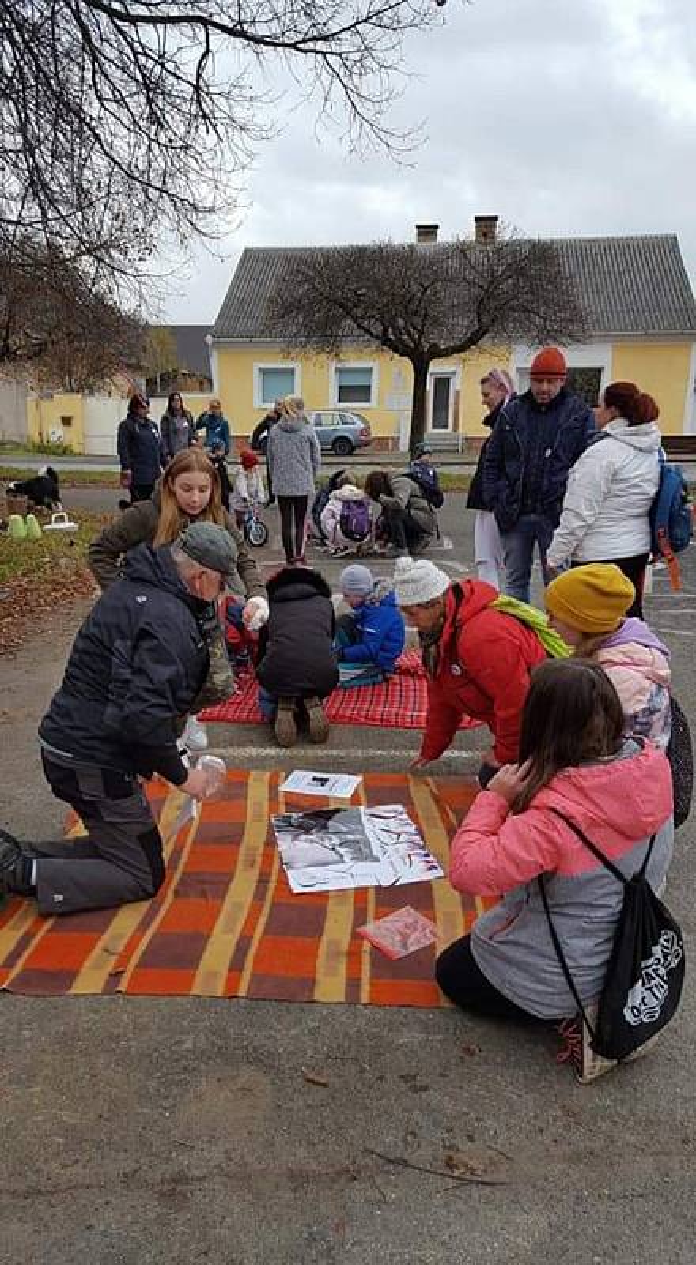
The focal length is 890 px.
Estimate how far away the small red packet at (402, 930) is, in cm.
285.5
